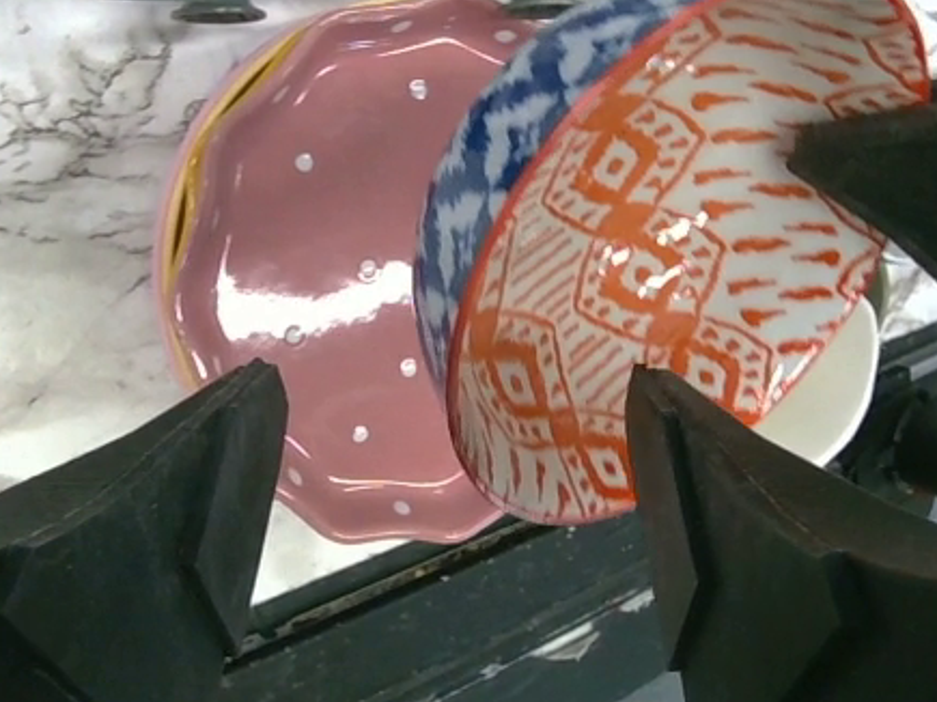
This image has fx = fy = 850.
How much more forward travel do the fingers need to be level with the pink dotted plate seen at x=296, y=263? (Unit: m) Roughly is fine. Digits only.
0.10
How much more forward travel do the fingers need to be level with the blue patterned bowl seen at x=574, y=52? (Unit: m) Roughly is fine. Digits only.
0.02
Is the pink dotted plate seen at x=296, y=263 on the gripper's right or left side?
left
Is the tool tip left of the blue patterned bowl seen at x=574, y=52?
yes
